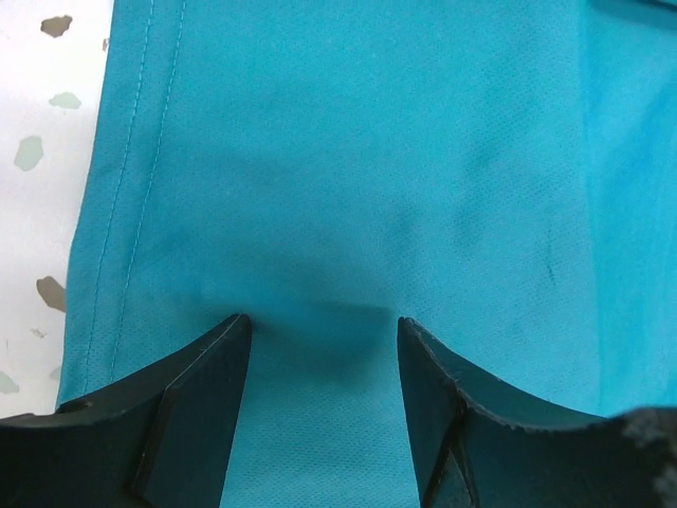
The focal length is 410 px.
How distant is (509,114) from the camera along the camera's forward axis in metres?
0.148

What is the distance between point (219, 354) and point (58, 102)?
0.092 metres

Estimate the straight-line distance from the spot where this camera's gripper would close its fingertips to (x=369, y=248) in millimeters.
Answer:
33

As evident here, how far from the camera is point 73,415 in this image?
6.2 cm

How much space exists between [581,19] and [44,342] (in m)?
0.217

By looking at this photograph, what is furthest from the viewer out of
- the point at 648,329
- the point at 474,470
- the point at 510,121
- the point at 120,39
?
the point at 648,329

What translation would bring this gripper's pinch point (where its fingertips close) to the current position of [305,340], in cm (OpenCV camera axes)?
(-0.7, 0.6, 0.6)

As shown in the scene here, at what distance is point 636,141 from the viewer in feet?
0.524

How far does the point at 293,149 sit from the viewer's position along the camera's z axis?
0.457 feet

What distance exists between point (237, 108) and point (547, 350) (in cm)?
15.2

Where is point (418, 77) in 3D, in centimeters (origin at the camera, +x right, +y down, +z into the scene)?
(2.5, -6.1, 14.1)

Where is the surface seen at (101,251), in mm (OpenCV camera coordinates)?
(-81, -2, 135)

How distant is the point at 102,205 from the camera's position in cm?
13.2

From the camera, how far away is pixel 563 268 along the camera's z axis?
163 mm

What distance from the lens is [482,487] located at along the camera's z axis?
62 millimetres

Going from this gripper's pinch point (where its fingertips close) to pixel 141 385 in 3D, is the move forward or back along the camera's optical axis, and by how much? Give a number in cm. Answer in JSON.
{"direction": "back", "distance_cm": 6.5}

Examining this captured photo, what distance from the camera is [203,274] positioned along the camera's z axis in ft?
0.469

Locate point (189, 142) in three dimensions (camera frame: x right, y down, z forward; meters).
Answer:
(-0.051, -0.037, 0.133)

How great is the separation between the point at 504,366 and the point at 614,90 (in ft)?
0.376

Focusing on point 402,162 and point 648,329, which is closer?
point 402,162

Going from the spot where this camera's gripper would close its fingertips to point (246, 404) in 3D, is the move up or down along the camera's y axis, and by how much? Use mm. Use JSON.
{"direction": "down", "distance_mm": 31}

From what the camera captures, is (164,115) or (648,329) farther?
(648,329)

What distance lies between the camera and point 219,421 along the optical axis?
110 millimetres

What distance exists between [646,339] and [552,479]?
0.169 meters

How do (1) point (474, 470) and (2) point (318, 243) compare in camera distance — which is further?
(2) point (318, 243)

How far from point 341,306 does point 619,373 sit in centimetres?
12.9

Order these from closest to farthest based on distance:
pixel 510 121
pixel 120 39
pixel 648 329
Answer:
1. pixel 120 39
2. pixel 510 121
3. pixel 648 329
